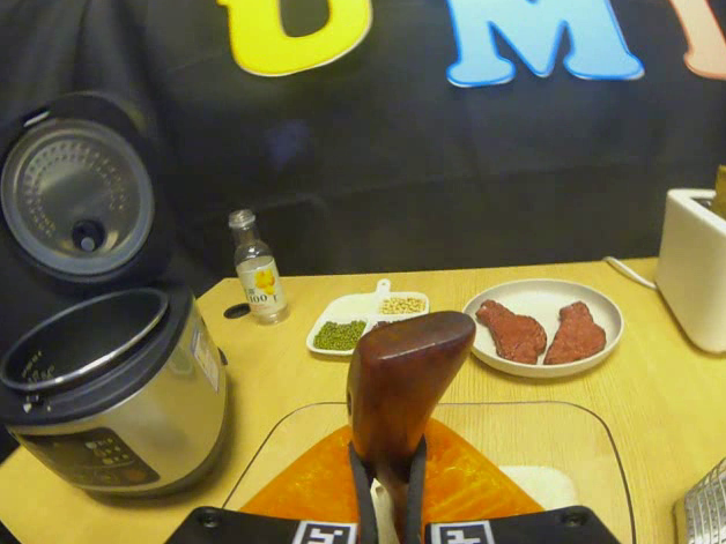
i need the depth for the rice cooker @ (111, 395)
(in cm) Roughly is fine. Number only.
19

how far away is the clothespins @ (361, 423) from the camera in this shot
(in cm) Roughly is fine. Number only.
No clothespins in this image.

